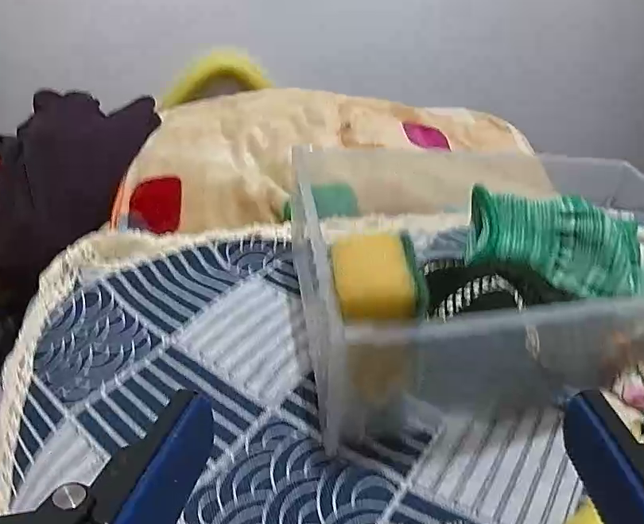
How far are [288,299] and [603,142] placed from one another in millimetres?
1993

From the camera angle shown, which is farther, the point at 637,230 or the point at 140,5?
the point at 140,5

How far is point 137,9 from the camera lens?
1.268 meters

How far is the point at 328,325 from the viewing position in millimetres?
167

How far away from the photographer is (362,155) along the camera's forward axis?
0.295 m

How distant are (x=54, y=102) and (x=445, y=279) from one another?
746mm

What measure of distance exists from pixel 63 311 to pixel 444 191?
25.8cm

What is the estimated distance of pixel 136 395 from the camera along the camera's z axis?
22.7 cm

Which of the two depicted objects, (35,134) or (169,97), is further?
(169,97)

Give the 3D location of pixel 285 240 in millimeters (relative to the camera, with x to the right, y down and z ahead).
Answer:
(-26, -15, 351)

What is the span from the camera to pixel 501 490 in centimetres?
18.9

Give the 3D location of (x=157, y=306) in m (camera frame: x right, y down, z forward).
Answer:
(-0.099, 0.026, 0.281)

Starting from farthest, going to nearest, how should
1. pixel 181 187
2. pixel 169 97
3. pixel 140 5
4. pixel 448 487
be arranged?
pixel 169 97 → pixel 140 5 → pixel 181 187 → pixel 448 487

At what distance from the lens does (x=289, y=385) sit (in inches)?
9.44

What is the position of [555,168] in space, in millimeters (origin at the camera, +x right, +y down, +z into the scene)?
(165, -67, 316)

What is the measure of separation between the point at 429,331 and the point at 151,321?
172 mm

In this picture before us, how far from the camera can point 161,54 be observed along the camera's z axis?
4.473ft

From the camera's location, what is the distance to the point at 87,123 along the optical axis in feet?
2.264

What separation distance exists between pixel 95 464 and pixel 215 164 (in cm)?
50.4

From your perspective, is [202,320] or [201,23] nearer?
[202,320]

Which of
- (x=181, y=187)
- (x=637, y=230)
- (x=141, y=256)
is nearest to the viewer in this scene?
(x=637, y=230)

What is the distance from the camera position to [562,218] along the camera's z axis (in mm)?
242

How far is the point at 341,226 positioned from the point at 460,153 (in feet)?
0.304
